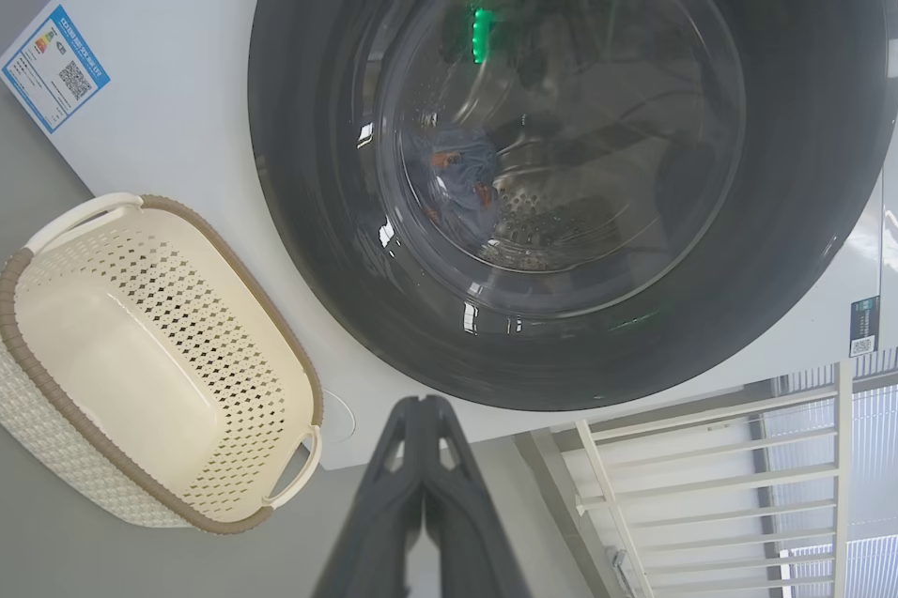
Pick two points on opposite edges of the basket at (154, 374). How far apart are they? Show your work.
True size ~ 23.9 cm
Edge pixels: (56, 473), (252, 277)
Apparent size = sqrt((252 - 56)**2 + (473 - 277)**2) = 277 px
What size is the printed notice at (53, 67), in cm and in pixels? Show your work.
True size ~ 7.1 cm
Edge pixels: (29, 38), (83, 104)
Apparent size = sqrt((83 - 29)**2 + (104 - 38)**2) = 85 px
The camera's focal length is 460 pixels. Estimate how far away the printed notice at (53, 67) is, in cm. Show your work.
Distance from the camera = focal length * true size / apparent size = 460 * 7.1 / 85 = 38.4 cm
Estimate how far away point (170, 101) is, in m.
0.403
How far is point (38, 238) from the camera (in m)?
0.300
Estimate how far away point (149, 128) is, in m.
0.420
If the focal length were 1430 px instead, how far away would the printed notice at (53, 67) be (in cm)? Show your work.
Distance from the camera = focal length * true size / apparent size = 1430 * 7.1 / 85 = 119.4 cm
